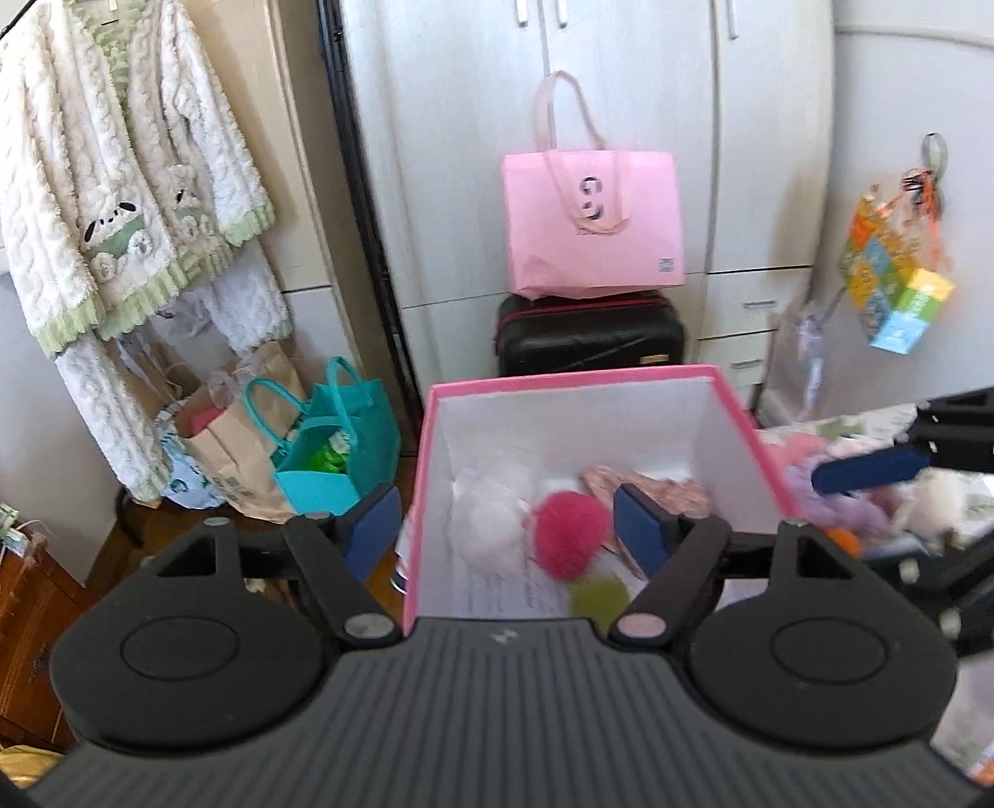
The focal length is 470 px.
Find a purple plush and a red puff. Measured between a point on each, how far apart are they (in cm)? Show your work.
Purple plush: at (857, 514), depth ≈ 27.7 cm
Red puff: at (571, 523), depth ≈ 29.8 cm
Offset across the image ≈ 23.6 cm
Depth offset = 29.8 - 27.7 = 2.1 cm
Total distance = √(offset across the image² + depth offset²) = √(23.6² + 2.1²) = 23.7 cm
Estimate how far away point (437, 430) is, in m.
0.31
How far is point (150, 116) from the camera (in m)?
0.52
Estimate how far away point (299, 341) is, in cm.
112.6
